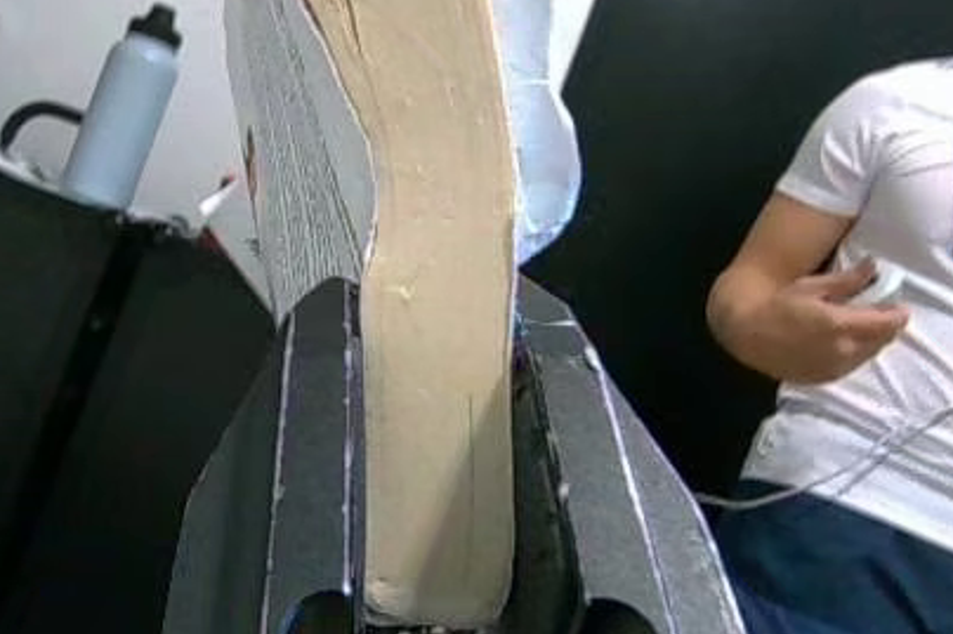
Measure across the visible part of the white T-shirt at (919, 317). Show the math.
Physical size ≈ 48.6 cm
Opposite edges: (919, 64), (919, 536)
Size in the image = 536 - 64 = 472 px
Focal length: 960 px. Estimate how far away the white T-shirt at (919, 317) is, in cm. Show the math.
Depth = focal length * physical size / size in the image = 960 * 48.6 / 472 = 98.8 cm
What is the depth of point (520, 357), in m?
0.082
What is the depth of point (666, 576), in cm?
6.7
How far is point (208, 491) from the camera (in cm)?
7.3
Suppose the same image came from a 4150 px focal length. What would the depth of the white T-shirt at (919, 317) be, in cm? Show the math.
Depth = focal length * physical size / size in the image = 4150 * 48.6 / 472 = 427.3 cm
